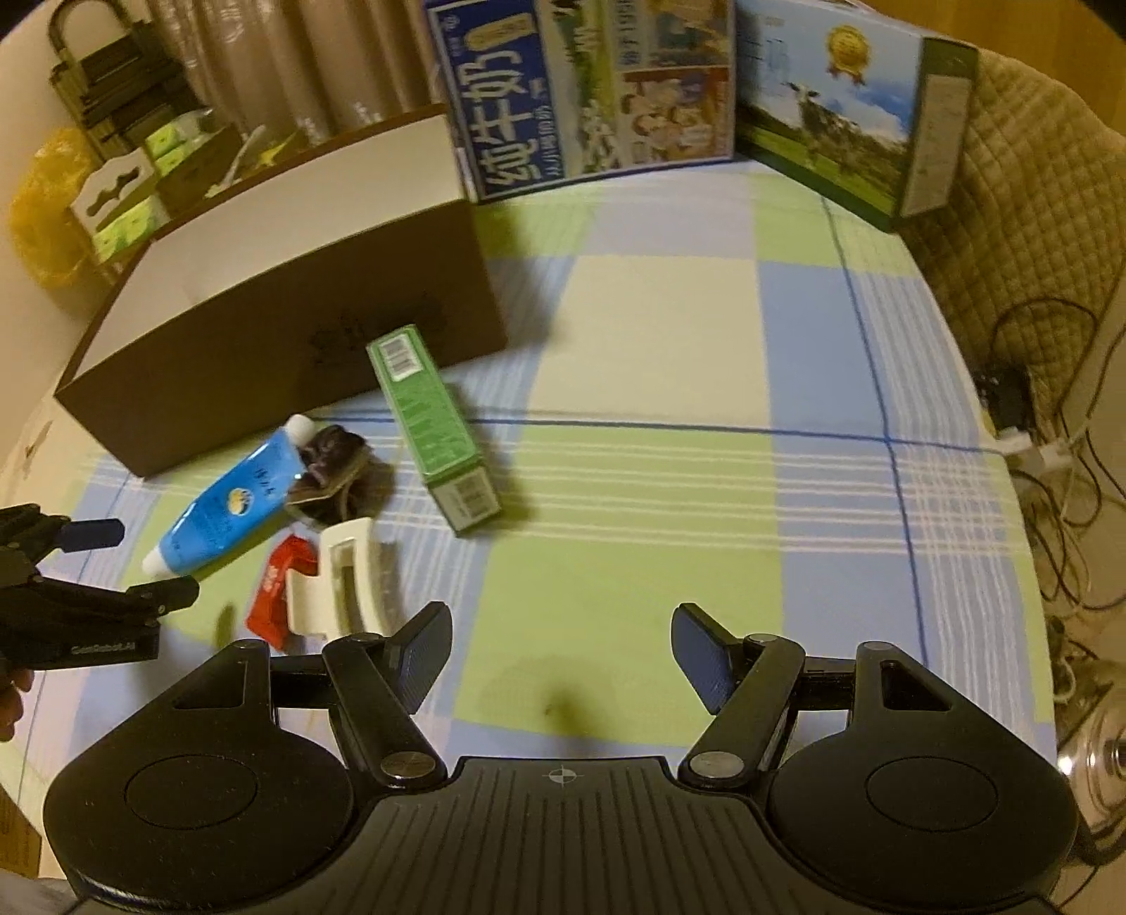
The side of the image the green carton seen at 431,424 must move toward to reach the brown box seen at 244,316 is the left.
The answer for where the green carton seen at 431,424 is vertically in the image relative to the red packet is up.
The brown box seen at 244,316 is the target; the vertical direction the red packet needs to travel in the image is up.
